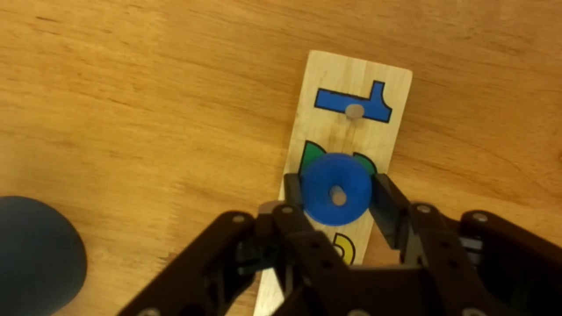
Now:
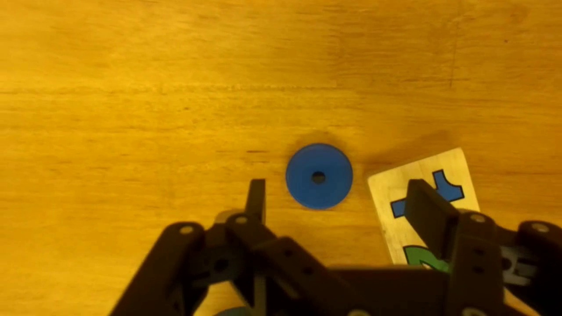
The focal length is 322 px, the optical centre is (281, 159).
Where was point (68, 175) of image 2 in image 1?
out of view
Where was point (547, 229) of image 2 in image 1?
on the gripper
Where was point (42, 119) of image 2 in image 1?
out of view
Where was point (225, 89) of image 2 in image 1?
out of view
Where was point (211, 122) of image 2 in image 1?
out of view
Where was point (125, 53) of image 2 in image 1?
out of view
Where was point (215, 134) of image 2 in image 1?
out of view
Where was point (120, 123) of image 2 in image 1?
out of view
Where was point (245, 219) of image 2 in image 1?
on the gripper
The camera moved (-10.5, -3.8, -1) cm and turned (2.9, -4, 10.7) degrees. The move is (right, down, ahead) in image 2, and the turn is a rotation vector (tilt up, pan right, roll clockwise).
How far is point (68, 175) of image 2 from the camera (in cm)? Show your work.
Match in image 1: out of view, so can't triangulate
Estimated depth ≈ 20.2 cm
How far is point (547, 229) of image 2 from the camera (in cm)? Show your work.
Match in image 1: it moves with the camera, so can't triangulate
Estimated depth ≈ 11.2 cm
